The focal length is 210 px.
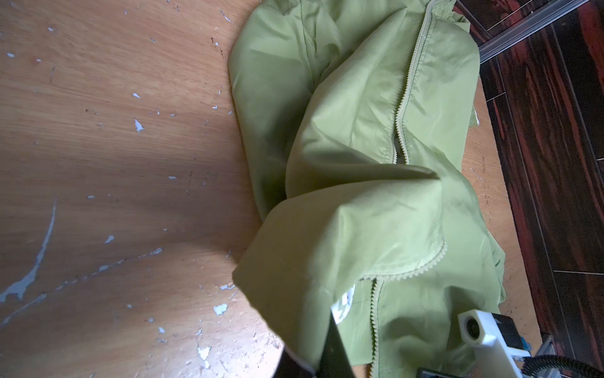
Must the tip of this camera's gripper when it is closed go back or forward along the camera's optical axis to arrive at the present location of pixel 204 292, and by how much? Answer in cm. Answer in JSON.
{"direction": "forward", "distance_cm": 5.3}

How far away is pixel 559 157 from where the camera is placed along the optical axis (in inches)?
20.14

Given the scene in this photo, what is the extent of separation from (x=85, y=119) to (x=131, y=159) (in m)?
0.032

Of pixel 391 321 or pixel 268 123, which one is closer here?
pixel 268 123

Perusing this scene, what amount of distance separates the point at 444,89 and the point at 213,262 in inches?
12.51

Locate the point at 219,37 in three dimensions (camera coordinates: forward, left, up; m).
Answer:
(0.189, 0.083, 0.130)

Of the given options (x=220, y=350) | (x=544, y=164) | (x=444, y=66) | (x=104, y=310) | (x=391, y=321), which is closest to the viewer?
(x=104, y=310)

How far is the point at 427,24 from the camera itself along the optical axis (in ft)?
0.919

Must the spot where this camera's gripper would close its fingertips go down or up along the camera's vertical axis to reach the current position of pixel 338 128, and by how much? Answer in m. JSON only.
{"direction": "up", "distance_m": 0.100}

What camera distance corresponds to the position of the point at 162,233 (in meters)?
0.141

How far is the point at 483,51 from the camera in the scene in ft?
2.055

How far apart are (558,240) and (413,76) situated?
58.1cm

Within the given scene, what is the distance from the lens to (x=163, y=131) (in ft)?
0.500

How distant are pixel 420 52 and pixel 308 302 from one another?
0.315 metres

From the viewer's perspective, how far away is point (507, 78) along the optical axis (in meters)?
0.600

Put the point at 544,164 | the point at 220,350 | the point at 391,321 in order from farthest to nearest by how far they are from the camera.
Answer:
the point at 544,164
the point at 391,321
the point at 220,350

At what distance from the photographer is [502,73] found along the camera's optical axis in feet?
1.999

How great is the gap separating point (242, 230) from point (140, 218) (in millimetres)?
66

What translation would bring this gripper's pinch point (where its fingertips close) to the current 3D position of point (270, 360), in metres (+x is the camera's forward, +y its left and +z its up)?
(0.069, 0.031, -0.069)

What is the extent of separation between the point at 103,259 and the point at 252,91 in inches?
5.81

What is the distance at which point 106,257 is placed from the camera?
0.409 ft

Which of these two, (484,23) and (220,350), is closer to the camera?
(220,350)

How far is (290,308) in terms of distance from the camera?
75 mm

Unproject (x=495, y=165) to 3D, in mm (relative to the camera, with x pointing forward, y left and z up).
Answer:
(535, -464, 64)

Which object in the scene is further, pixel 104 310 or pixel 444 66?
pixel 444 66

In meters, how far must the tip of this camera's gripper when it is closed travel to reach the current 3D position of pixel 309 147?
0.097

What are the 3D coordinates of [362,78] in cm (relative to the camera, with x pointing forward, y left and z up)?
(18.6, -4.5, 9.4)
